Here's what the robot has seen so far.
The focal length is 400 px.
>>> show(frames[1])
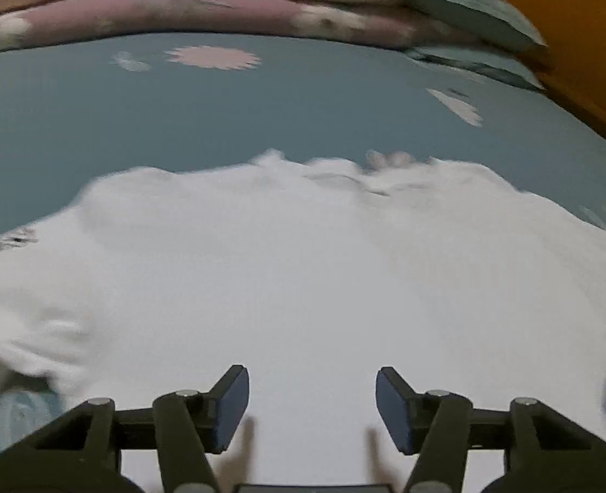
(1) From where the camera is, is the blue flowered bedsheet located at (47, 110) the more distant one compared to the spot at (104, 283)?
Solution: yes
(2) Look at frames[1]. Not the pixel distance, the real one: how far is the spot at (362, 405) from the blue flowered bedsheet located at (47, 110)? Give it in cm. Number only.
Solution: 47.4
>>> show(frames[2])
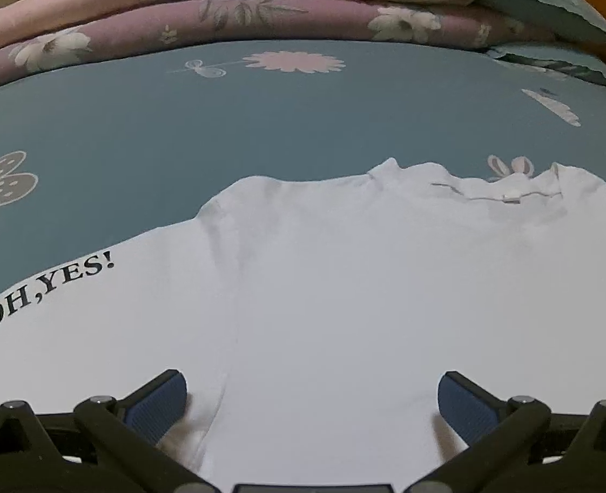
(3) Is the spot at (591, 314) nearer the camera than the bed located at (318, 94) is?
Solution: yes
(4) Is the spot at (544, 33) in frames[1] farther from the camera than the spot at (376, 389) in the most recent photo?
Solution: yes
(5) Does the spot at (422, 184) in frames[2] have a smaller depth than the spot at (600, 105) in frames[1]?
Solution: yes
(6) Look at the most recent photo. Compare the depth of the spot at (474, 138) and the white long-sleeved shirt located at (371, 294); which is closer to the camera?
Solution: white long-sleeved shirt located at (371, 294)
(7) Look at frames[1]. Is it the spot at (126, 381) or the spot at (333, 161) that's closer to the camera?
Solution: spot at (126, 381)
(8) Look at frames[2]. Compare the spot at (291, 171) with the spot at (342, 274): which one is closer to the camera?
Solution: spot at (342, 274)
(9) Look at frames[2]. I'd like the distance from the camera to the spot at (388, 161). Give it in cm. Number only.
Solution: 30.5
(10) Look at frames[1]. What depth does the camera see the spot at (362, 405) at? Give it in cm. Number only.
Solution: 19.3
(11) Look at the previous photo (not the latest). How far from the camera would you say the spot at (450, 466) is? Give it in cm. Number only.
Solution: 6.6
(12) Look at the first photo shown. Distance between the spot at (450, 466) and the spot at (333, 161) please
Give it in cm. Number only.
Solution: 33.4
